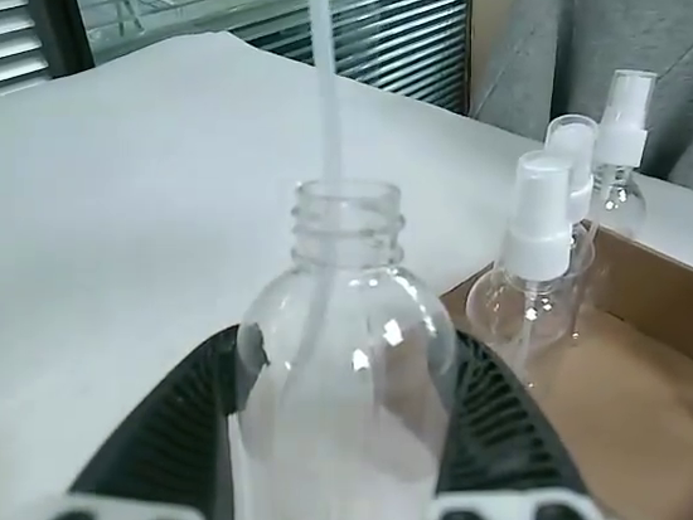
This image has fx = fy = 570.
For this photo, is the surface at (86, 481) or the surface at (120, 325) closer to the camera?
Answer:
surface at (86, 481)
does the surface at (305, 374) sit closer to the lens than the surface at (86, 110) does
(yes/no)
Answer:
yes
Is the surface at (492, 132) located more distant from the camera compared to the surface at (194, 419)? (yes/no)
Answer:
yes
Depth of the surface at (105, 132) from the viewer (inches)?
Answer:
21.5
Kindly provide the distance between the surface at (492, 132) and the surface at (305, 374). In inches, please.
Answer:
19.2
